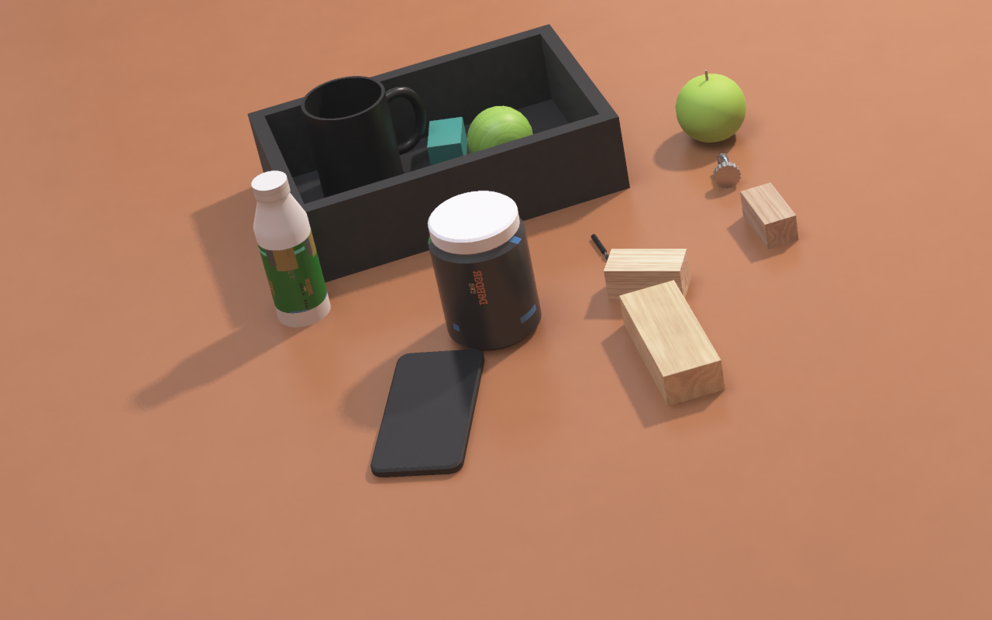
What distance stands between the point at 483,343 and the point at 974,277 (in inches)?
15.82

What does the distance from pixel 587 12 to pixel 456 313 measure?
577mm

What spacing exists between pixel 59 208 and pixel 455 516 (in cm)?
66.1

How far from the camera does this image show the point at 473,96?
6.834 feet

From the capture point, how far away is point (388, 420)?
173.0cm

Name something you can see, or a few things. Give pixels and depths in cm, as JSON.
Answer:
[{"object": "jar", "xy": [483, 270], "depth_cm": 174.4}, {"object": "mug", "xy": [356, 132], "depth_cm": 195.6}]

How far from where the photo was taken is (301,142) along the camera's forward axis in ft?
6.742

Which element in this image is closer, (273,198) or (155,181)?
(273,198)

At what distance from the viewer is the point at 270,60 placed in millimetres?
2279

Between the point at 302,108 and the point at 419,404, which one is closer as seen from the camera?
the point at 419,404

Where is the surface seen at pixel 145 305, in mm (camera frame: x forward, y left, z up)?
(1940, 312, 4)

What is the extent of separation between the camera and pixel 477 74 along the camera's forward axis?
6.796 feet

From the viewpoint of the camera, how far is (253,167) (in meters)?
2.105

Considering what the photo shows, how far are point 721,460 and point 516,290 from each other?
0.239m

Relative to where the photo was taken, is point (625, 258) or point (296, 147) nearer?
point (625, 258)

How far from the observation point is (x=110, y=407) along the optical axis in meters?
1.823

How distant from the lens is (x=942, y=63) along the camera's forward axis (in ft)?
6.711

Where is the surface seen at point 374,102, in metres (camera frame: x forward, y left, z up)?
(2.012, 0.112, 0.191)
